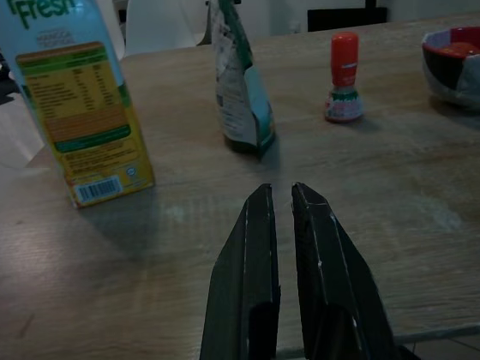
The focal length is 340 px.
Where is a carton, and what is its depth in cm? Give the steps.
Pixel: (63, 78)
Endpoints: (19, 89), (112, 46)
Size in pixels = sqrt((112 - 19)**2 + (89 - 46)**2) = 102 px
Actual size ~ 6.7 cm
Depth = focal length * actual size / size in pixels = 340 * 6.7 / 102 = 22.3 cm
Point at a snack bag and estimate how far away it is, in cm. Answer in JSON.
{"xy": [234, 78], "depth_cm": 28.3}
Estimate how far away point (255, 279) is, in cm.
6.8
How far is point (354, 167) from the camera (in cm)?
29.8
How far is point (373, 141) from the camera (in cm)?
33.3
